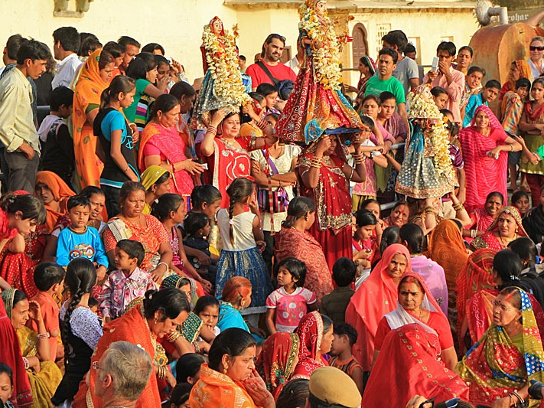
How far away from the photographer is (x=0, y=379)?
12.5 metres

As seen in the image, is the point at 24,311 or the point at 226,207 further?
the point at 226,207

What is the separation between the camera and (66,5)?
39614 mm

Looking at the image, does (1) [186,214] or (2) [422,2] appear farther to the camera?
(2) [422,2]

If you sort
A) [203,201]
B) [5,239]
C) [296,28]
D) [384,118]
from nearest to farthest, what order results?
[5,239] < [203,201] < [384,118] < [296,28]

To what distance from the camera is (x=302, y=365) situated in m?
13.8

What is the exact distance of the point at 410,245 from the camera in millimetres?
17198

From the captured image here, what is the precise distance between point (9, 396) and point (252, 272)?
15.9 feet

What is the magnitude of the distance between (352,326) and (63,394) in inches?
115

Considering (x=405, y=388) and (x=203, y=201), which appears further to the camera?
(x=203, y=201)

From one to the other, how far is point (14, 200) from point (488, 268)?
3.74m

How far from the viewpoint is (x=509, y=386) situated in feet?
45.9

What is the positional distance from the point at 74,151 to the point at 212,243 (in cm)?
187

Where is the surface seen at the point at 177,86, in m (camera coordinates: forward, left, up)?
(21.41, 0.91, 1.13)

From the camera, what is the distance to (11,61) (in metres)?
21.5

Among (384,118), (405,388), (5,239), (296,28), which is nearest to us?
(405,388)

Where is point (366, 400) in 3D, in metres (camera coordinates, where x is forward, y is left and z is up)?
(13.26, -0.57, -1.17)

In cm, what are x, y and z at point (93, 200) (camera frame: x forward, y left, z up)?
(1698, 136, 2)

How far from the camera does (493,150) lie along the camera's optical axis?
78.8 ft

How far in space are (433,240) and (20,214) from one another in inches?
191

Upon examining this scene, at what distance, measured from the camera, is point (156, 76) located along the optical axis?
2213cm

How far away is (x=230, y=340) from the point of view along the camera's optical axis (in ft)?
39.1

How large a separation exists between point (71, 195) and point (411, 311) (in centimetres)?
434
